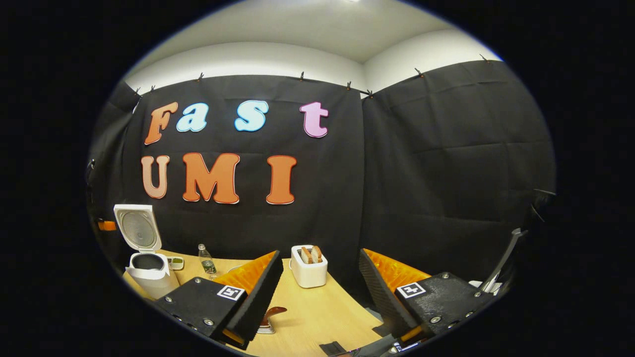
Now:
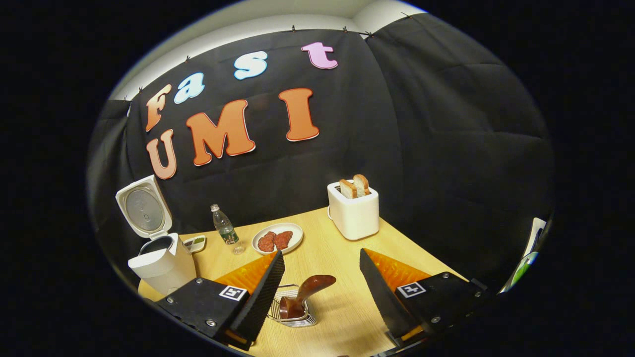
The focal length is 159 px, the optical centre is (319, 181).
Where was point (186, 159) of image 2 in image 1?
[177, 189]
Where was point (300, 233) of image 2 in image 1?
hidden
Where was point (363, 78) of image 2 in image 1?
[345, 150]
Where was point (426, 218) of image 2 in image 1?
hidden
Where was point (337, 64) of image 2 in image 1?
[326, 133]
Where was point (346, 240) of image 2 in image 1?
[299, 287]
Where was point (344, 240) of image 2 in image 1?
[298, 286]
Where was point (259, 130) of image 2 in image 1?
[244, 186]
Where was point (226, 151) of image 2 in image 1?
[213, 197]
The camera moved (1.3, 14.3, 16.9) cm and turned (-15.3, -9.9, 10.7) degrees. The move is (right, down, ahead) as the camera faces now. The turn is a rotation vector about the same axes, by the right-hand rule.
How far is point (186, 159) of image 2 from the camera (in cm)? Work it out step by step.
Same point in image 1: (177, 189)
Lens distortion: too large to triangulate
Depth ≈ 58.9 cm
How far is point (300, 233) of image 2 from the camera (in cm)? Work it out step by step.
Same point in image 1: hidden, so can't triangulate
Depth ≈ 54.1 cm
